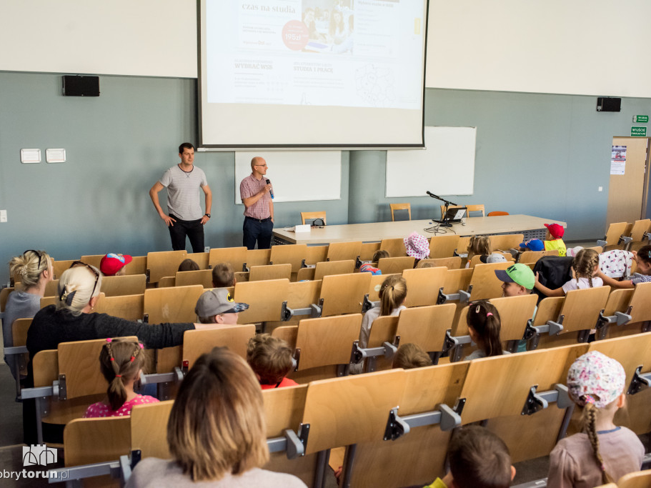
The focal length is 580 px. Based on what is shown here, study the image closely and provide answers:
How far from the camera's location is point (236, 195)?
8.58 m

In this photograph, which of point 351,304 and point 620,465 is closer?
point 620,465

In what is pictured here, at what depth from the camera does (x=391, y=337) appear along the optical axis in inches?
142

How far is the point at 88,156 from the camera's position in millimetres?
7611

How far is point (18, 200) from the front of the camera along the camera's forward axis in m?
7.30

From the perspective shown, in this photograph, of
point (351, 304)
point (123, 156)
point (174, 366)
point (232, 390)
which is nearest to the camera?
point (232, 390)

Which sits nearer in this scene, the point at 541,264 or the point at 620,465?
the point at 620,465

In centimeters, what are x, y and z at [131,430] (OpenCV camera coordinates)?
(-68, 65, 202)

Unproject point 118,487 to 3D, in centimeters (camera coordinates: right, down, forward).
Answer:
(-83, 98, 231)

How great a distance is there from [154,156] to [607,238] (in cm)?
640

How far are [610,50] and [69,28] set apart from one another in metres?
9.66

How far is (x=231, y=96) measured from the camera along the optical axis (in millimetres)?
8061

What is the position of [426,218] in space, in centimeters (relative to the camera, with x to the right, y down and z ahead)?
(180, -45, 1030)

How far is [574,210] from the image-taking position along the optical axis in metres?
11.6

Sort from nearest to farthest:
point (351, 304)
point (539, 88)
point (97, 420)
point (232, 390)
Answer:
point (232, 390), point (97, 420), point (351, 304), point (539, 88)

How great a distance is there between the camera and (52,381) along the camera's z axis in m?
2.86

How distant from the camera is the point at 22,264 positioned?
3530 mm

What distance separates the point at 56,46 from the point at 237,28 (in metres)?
2.34

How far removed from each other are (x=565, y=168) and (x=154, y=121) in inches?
311

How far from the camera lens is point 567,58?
10875 millimetres

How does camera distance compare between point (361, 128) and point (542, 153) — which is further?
point (542, 153)

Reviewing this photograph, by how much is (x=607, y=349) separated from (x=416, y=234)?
3.13 m

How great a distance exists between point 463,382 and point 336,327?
3.15 feet
